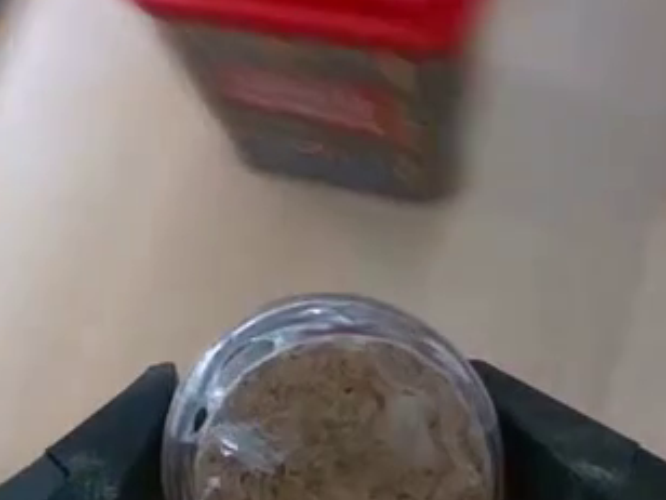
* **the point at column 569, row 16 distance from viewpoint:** 36 centimeters
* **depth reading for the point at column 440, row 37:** 12 centimeters
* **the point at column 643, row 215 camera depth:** 32 centimeters
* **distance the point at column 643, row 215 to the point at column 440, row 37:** 24 centimeters
